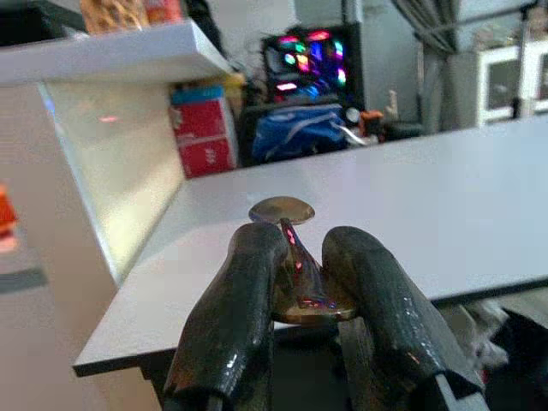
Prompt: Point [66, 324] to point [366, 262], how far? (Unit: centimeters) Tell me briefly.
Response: The distance of point [66, 324] from point [366, 262] is about 53.7 centimeters.

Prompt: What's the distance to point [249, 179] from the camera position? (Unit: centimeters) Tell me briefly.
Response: Point [249, 179] has a depth from the camera of 85.1 centimeters.

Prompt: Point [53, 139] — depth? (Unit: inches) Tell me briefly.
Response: From the lens, point [53, 139] is about 15.5 inches away.

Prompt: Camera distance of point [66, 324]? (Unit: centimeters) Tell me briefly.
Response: Point [66, 324] has a depth from the camera of 48.4 centimeters.

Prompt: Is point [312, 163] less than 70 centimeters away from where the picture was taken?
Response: nope

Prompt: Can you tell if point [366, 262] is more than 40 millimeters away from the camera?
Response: yep

